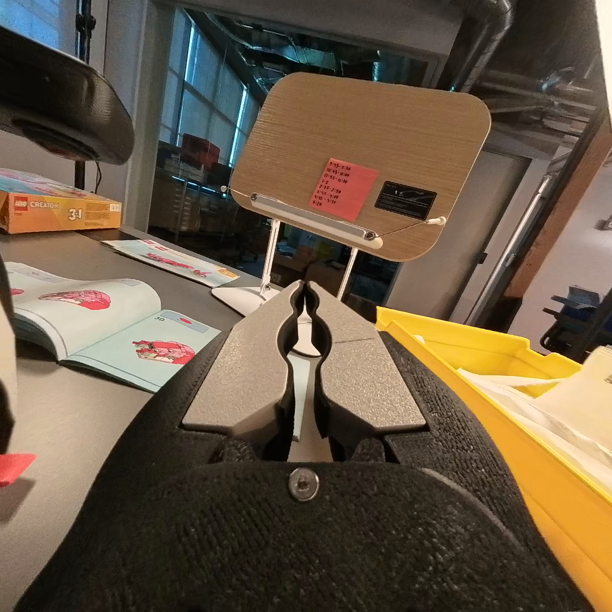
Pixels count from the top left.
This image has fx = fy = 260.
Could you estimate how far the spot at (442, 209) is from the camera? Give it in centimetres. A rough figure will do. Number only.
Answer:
33
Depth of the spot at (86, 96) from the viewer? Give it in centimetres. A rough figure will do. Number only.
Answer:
9
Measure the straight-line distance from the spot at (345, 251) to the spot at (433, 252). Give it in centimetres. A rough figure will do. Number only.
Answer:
136
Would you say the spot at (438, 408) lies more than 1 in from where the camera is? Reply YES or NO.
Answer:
YES
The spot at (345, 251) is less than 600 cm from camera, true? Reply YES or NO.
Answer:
YES
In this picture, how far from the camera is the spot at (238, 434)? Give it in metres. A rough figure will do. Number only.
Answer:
0.06
